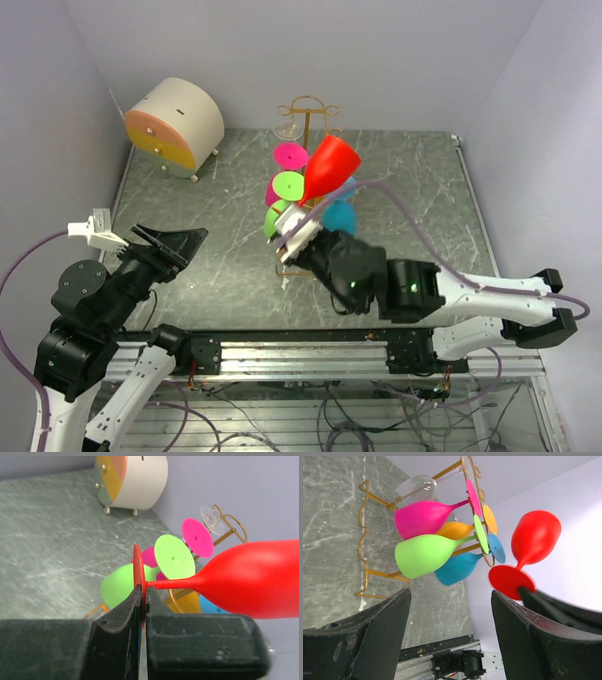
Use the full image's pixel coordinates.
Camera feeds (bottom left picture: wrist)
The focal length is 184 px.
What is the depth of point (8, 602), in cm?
41.8
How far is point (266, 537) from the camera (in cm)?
63.2
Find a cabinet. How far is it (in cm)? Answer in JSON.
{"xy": [137, 479], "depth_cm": 57.3}
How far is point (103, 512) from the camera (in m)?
0.70
